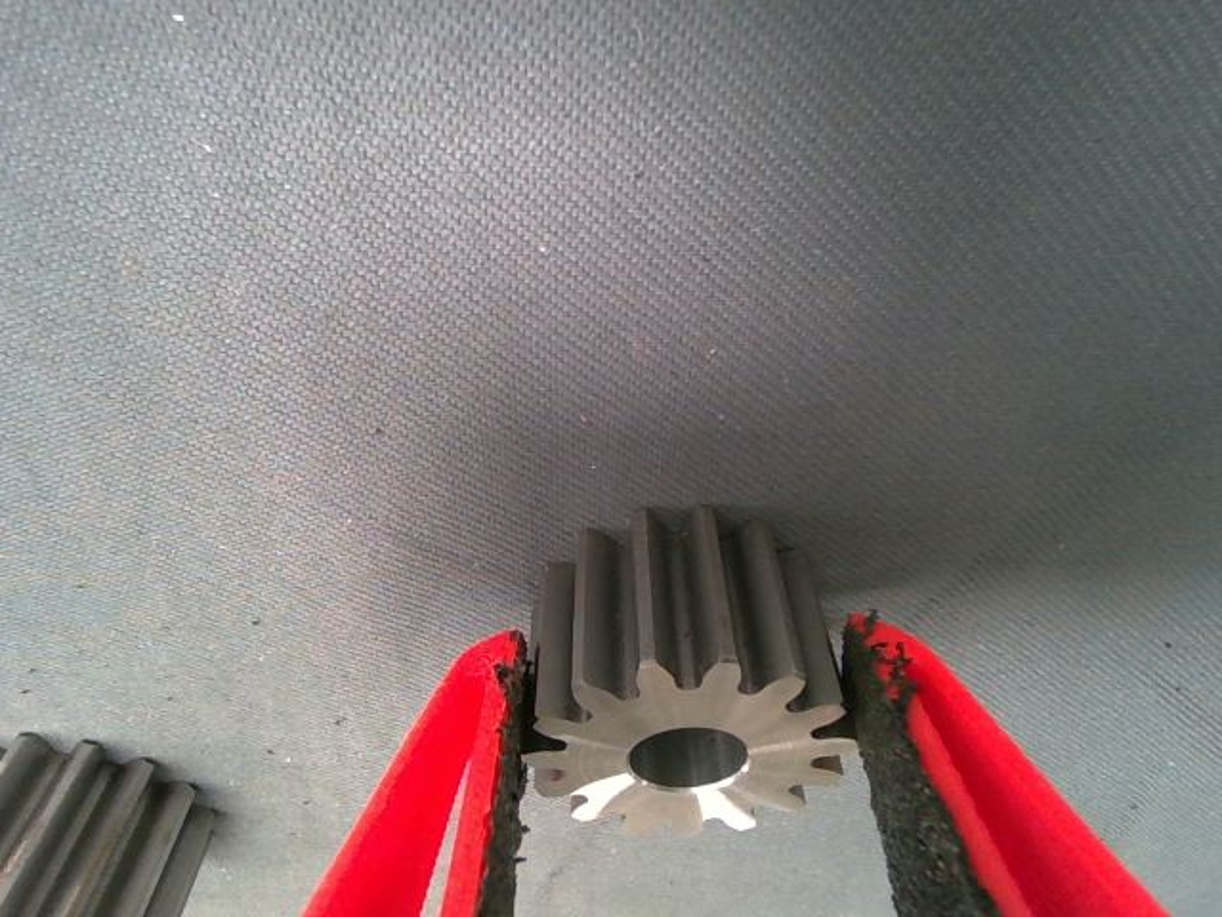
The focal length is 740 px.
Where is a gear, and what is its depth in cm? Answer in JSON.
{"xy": [690, 682], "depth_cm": 7.9}
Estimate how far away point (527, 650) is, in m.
0.094
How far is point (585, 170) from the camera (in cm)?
7.0
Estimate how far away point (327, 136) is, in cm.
6.8
